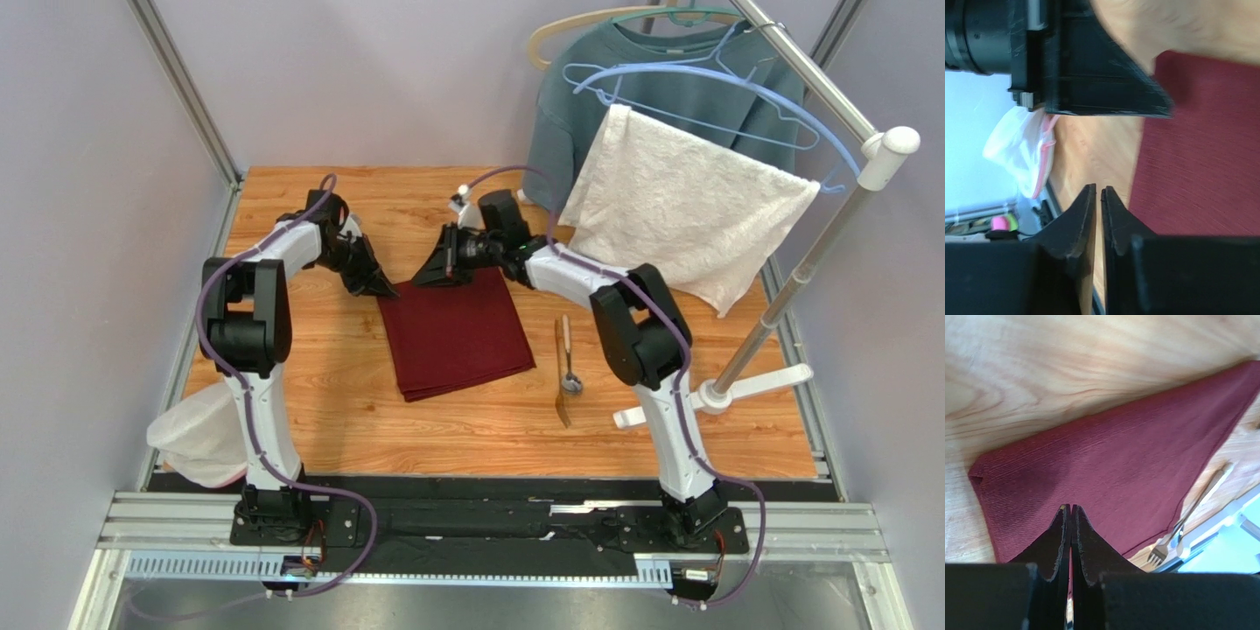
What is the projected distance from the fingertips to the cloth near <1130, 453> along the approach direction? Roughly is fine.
0.06 metres.
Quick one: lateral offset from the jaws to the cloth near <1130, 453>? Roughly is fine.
Right: 0.04 metres.
